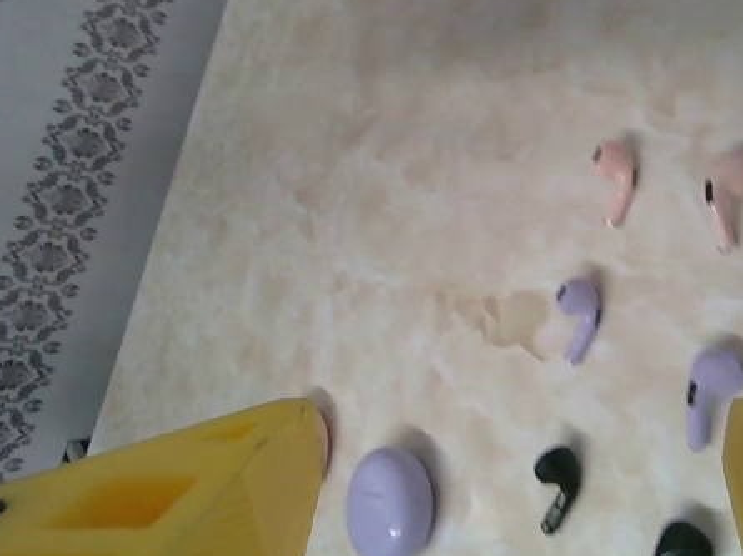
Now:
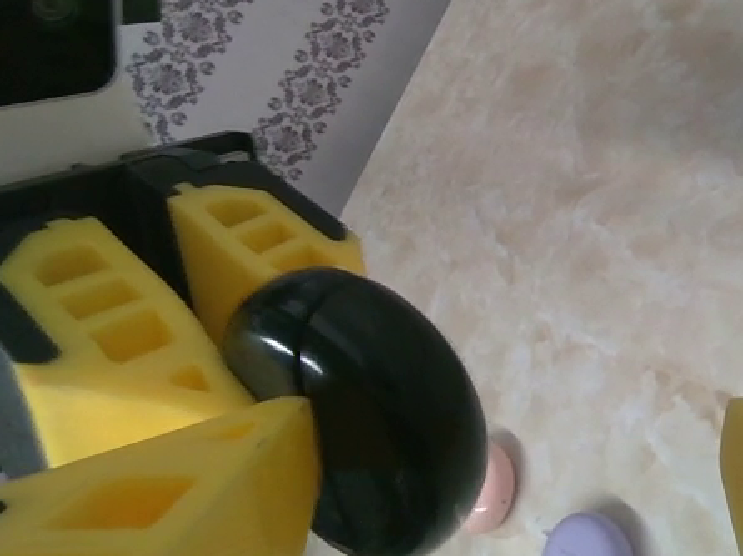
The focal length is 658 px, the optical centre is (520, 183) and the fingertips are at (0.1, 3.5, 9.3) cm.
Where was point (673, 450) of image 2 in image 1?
[455, 366]
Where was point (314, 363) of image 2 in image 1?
out of view
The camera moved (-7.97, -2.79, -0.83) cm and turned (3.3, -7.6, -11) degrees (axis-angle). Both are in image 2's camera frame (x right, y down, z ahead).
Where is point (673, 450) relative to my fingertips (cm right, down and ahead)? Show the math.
In image 1: (455, 366)
Lens distortion: small
Corrected for the turn = (455, 366) rotated by (-3.3, 7.6, 11) degrees = (504, 398)
Shift in x = 504 − 673 = -169 px
Pixels from centre = 504 − 520 = -16 px
Depth = (focal length × move right − pixels from centre × move ahead) / shift = (658 × (-7.97) − (-16) × (-0.83)) / (-169) = (-5244.26 − 13.28) / (-169) = -5257.54 / (-169) = 31.1 cm
Right of the camera = (x − centre x) × depth / focal length = (673 − 520) × 31.1 / 658 = 7.2 cm
Down from the camera = (y − centre y) × depth / focal length = (450 − 183) × 31.1 / 658 = 12.6 cm
Offset = (right, down, depth) − fingertips = (7.2, 12.6, 31.1) − (0.1, 3.5, 9.3) = (7.1, 9.1, 21.8) cm
Between the fingers? no
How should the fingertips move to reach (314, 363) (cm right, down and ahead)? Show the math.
In image 1: out of view, so can't triangulate
Estimated depth ≈ 9.2 cm
Right of the camera = (x − centre x) × depth / focal length = (314 − 520) × 9.2 / 658 = -2.9 cm
Down from the camera = (y − centre y) × depth / focal length = (363 − 183) × 9.2 / 658 = 2.5 cm
Offset = (right, down, depth) − fingertips = (-2.9, 2.5, 9.2) − (0.1, 3.5, 9.3) = (-3.0, -1.0, -0.1) cm
Between the fingers? maybe
